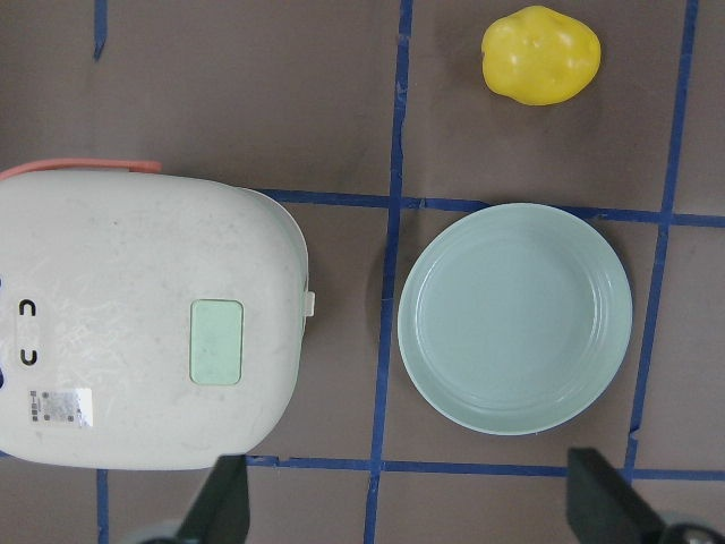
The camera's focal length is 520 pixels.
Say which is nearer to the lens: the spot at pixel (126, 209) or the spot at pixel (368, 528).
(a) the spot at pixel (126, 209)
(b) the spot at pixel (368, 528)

(a) the spot at pixel (126, 209)

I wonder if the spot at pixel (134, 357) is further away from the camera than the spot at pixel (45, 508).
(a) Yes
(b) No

(b) No

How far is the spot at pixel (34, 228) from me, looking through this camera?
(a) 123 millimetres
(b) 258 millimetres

(b) 258 millimetres

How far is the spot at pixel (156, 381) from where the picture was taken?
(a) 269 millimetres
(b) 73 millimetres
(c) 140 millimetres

(a) 269 millimetres

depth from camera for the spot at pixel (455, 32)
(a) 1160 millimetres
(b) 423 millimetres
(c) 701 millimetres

(b) 423 millimetres

